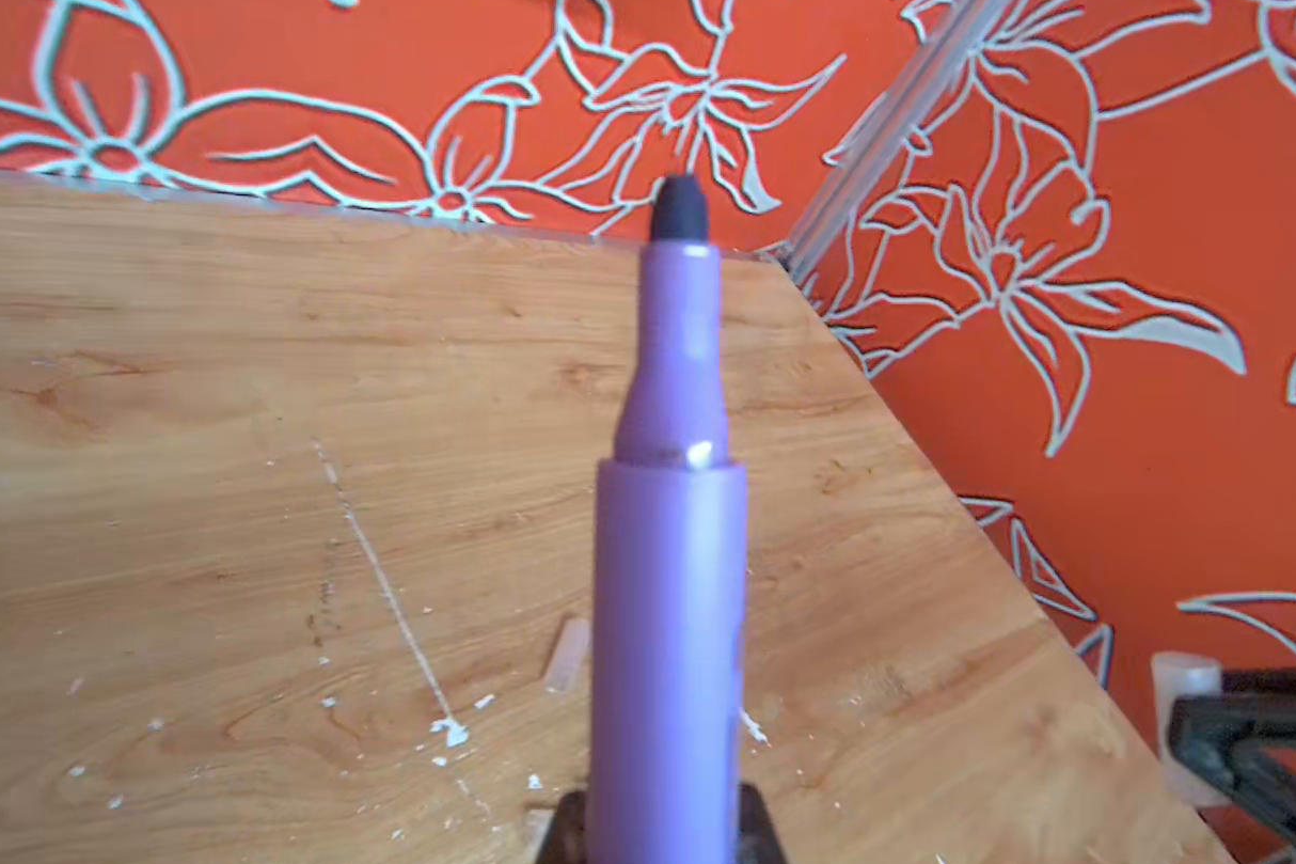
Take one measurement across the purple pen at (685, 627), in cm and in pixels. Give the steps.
Actual size ≈ 1.4 cm
Opposite edges: (593, 625), (740, 629)
Apparent size = √((740 − 593)² + (629 − 625)²) = 147 px
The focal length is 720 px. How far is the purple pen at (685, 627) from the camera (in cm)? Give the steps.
Depth = focal length × actual size / apparent size = 720 × 1.4 / 147 = 6.9 cm
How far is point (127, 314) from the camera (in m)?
0.396
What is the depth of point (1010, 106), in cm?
72.3
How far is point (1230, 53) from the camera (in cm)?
58.9
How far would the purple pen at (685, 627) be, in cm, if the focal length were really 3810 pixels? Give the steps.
Depth = focal length × actual size / apparent size = 3810 × 1.4 / 147 = 36.3 cm
